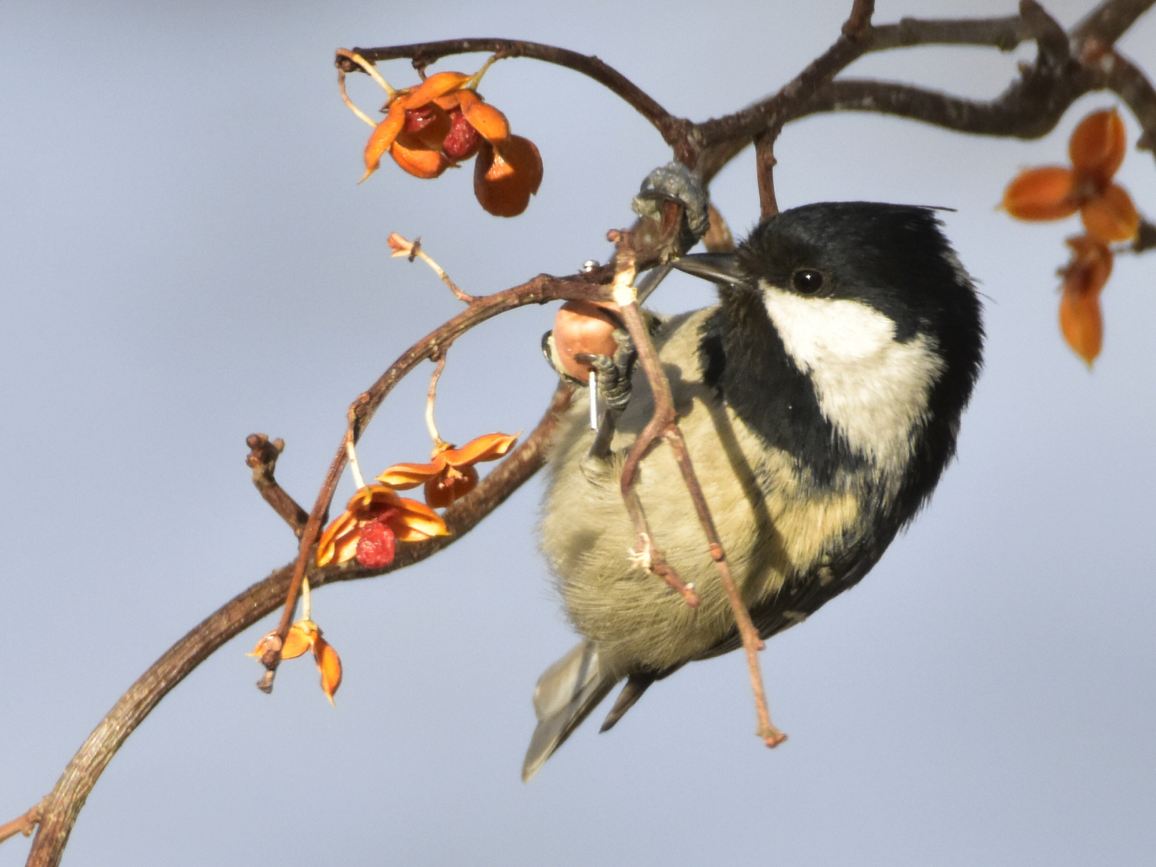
[INFO] the orange petal husk located at <1085, 296> length estimate: 17 millimeters.
[INFO] the thin twig located at <681, 454> length estimate: 69 millimeters.
[INFO] the curved branch located at <382, 390> distance from lens: 234 millimeters.
